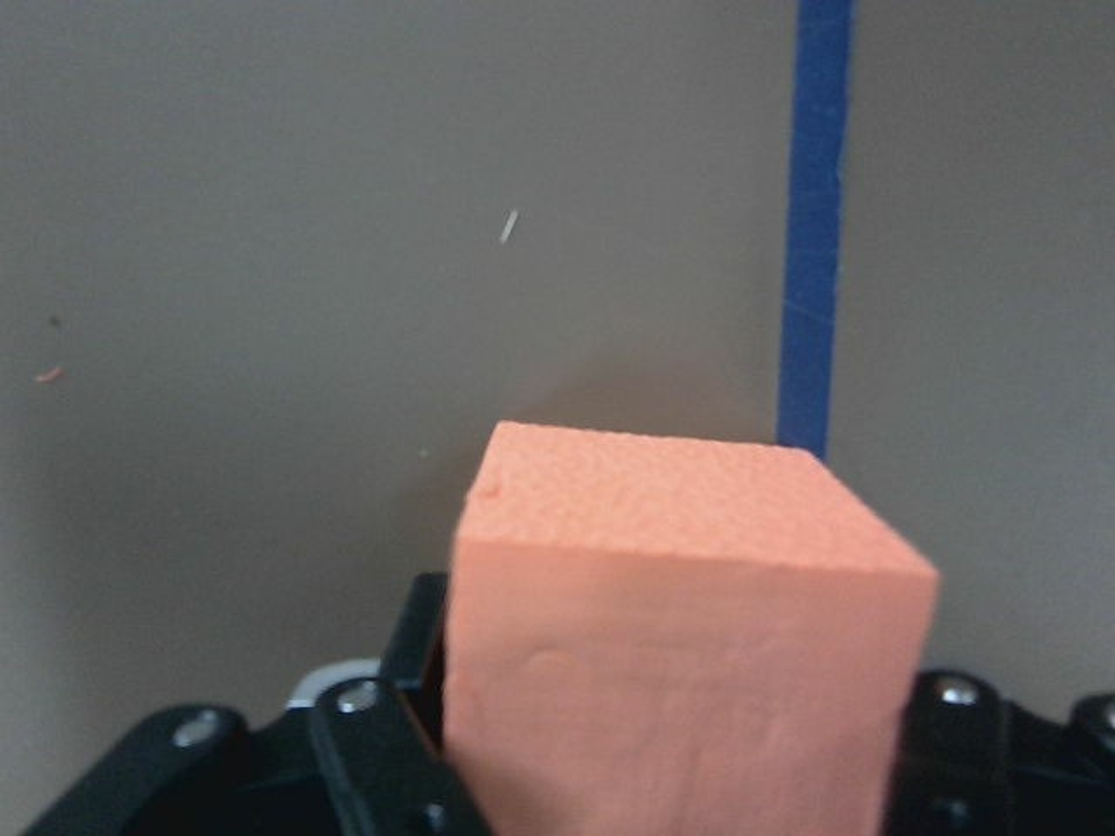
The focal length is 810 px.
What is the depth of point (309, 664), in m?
0.175
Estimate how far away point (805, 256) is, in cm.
16.6
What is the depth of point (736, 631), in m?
0.107
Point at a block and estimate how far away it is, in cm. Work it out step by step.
Location: (687, 626)
Edge pixels: (446, 623), (915, 665)
Apparent span = √((915 − 446)² + (665 − 623)²) = 471 px
Real span ≈ 6.3 cm
Depth = focal length × real span ÷ apparent span = 810 × 6.3 ÷ 471 = 10.8 cm
